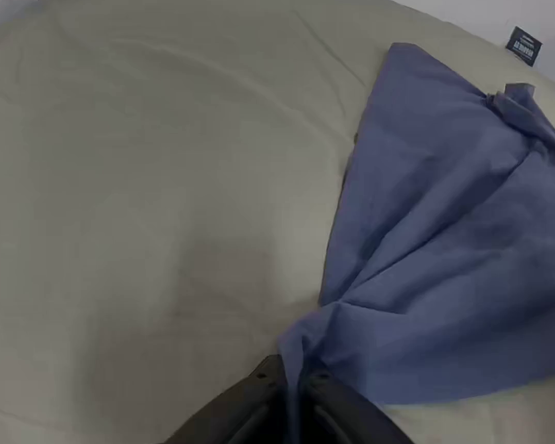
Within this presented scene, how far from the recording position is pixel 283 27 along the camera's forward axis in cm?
33.1

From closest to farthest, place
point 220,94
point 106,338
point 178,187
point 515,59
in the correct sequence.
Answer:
point 106,338
point 178,187
point 220,94
point 515,59

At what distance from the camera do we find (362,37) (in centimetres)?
35.6

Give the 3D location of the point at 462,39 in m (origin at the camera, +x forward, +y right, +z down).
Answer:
(0.573, 0.477, -0.491)

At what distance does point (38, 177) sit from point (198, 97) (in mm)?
131

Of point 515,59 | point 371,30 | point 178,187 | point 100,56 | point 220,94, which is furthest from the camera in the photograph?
point 515,59

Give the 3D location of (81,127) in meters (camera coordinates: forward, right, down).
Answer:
(0.182, -0.148, -0.072)

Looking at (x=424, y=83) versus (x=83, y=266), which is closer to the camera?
(x=83, y=266)

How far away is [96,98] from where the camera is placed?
204 mm

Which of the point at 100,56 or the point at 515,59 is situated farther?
the point at 515,59

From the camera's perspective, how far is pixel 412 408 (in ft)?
0.391

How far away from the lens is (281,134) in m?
0.197

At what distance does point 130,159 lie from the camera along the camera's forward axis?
168 millimetres

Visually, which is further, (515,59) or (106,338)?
(515,59)

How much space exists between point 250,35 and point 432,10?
2.988 ft

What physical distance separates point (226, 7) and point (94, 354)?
1.549 ft

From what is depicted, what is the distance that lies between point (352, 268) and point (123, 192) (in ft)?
0.448

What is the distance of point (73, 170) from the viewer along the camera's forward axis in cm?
15.9

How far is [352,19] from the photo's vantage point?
417 millimetres

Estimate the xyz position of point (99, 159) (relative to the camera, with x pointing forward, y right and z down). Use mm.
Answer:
(166, -116, -42)

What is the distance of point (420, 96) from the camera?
25.2 cm

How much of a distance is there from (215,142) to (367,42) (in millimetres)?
299

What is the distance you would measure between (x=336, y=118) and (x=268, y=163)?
76 mm
